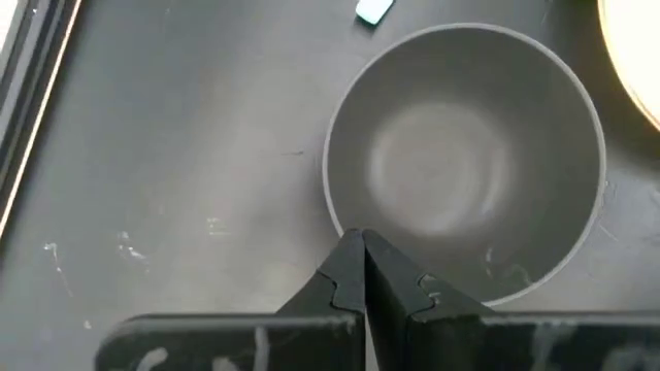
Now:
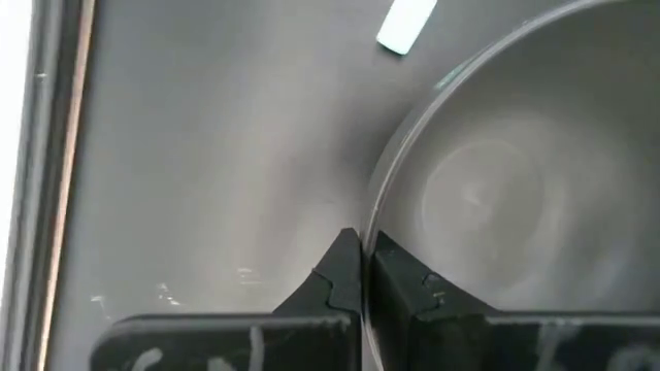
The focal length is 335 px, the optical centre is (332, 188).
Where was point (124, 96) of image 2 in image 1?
[113, 45]
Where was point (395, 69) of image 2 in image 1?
[366, 44]
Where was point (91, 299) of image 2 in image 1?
[44, 247]
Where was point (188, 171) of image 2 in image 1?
[167, 119]
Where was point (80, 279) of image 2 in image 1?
[34, 226]
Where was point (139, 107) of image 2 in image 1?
[127, 57]
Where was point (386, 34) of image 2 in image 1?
[360, 11]
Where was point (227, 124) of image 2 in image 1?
[211, 78]
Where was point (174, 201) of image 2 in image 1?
[150, 148]
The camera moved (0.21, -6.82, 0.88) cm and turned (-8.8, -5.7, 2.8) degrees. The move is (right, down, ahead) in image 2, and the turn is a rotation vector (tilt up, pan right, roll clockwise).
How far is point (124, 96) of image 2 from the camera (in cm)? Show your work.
Match in image 1: (113, 45)
Lens distortion: small
Without the rotation = (113, 45) rotated by (8.8, 5.7, -2.8) degrees = (135, 1)
Parallax in y = 1 - 96 = -95 px
Pixels from centre = 1 - 188 = -187 px
Depth = (focal length × move down - pixels from centre × move ahead) / parallax = (335 × (-6.82) - (-187) × 0.88) / (-95) = (-2284.7 - (-164.56)) / (-95) = -2120.14 / (-95) = 22.3 cm
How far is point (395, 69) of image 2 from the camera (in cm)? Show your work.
Match in image 1: (366, 44)
Lens distortion: small
Without the rotation = (366, 44) rotated by (8.8, 5.7, -2.8) degrees = (395, -27)
Parallax in y = -27 - 69 = -96 px
Pixels from centre = -27 - 188 = -215 px
Depth = (focal length × move down - pixels from centre × move ahead) / parallax = (335 × (-6.82) - (-215) × 0.88) / (-96) = (-2284.7 - (-189.2)) / (-96) = -2095.5 / (-96) = 21.8 cm
